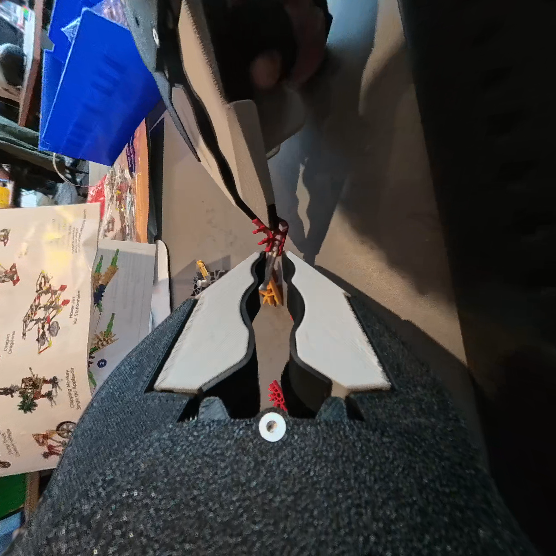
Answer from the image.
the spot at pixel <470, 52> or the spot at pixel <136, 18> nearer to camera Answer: The spot at pixel <470, 52>, it seems.
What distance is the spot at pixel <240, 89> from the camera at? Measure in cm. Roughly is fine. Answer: The depth is 11cm.
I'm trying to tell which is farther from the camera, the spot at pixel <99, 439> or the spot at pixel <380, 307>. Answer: The spot at pixel <380, 307> is farther.
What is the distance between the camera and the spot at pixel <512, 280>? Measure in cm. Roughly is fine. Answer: Estimated at 9cm.
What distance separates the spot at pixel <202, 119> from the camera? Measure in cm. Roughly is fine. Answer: The spot at pixel <202, 119> sits about 14cm away.
